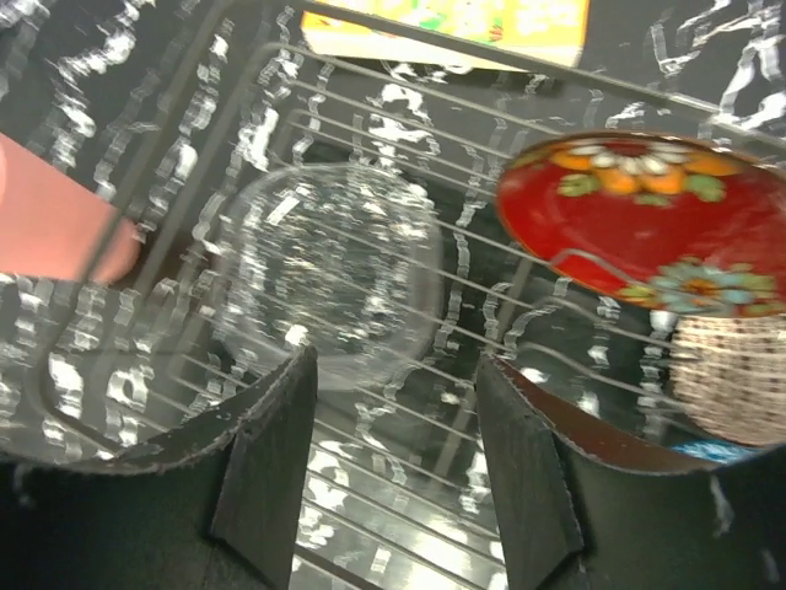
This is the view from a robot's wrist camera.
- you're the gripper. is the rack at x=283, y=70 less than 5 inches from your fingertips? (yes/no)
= no
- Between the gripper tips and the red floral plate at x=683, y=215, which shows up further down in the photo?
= the gripper tips
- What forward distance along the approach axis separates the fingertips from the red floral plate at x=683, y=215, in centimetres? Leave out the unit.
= 9.1
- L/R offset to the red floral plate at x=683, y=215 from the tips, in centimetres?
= right 13.5
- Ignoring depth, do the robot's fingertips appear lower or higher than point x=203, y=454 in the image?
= higher
